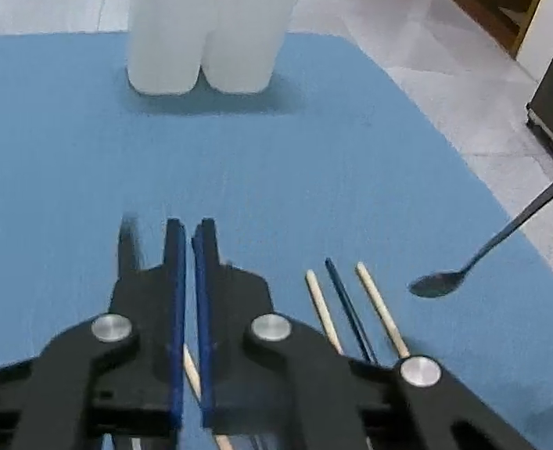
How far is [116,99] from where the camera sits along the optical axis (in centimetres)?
40.1

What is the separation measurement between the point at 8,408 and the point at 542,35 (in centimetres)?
250.3

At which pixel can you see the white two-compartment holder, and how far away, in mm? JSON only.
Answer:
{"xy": [210, 29], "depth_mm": 391}

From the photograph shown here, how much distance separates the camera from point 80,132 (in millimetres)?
361

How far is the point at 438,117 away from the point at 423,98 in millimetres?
108

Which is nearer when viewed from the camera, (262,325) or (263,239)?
(262,325)

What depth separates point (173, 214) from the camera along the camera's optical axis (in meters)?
0.335

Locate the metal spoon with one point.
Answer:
[491, 240]

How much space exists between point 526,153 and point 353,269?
1470 mm

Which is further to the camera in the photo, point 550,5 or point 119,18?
point 550,5

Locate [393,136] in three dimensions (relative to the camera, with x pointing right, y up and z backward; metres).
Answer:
(0.119, 0.085, -0.473)

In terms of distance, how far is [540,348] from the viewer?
0.337 meters

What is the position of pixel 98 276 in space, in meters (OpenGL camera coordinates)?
(-0.109, -0.035, -0.285)

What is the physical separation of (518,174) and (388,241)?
1.278m

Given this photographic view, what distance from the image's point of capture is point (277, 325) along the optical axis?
8.8 cm

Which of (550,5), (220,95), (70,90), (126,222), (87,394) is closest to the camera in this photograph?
(87,394)

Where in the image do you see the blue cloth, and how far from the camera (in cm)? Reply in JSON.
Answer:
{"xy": [30, 154], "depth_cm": 33.1}

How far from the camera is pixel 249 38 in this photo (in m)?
0.408

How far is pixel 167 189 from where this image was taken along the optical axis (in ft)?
1.142

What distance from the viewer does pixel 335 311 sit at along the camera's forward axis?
0.317 m
